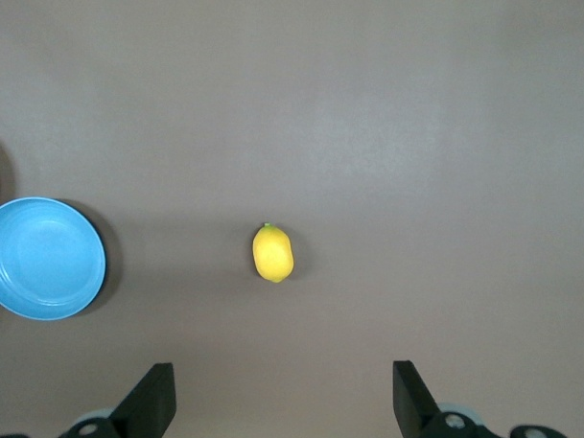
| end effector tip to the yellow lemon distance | 15.2 inches |
